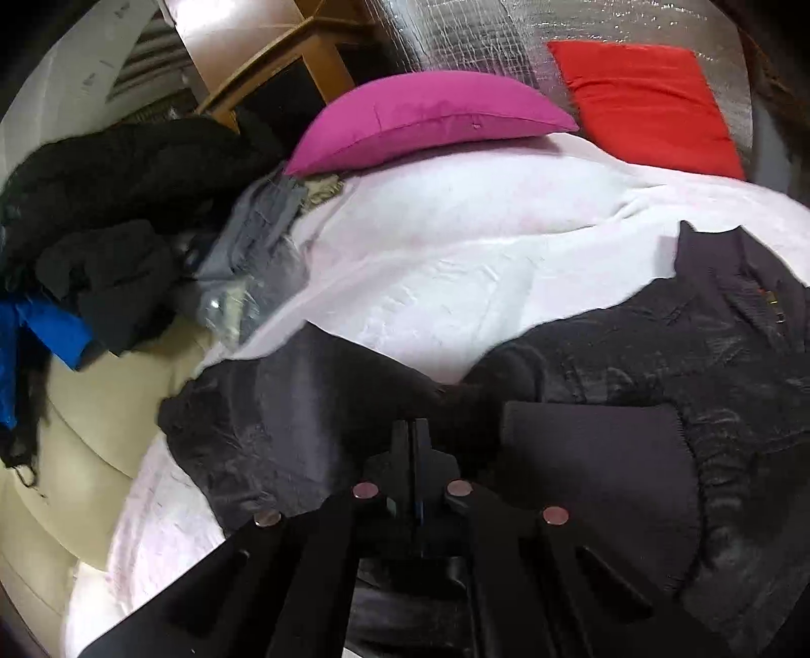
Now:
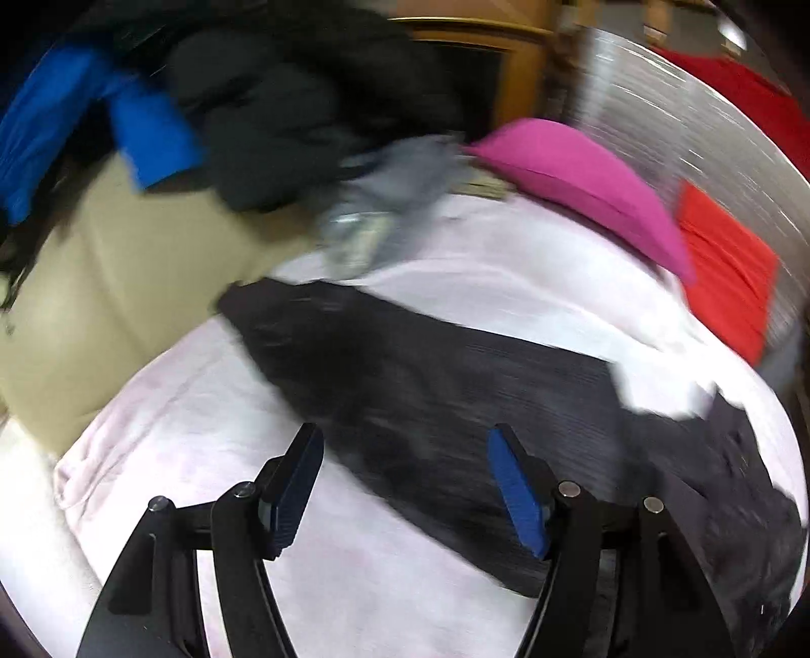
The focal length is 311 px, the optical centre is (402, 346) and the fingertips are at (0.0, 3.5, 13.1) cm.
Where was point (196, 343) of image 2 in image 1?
[153, 457]
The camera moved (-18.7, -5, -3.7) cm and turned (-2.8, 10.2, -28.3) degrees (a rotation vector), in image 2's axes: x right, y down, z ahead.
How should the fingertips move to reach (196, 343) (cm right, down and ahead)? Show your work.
In image 1: (153, 457)
Lens distortion: too large to triangulate
Depth by eye ≈ 26.8 cm
Right of the camera ≈ -21.1 cm
Down from the camera ≈ -0.3 cm
From the fingertips = (right, down, depth) − fingertips = (-21.1, -0.3, 26.8) − (0.0, 3.5, 13.1) = (-21.1, -3.8, 13.7) cm
Would closing now pinch that exact spot? no
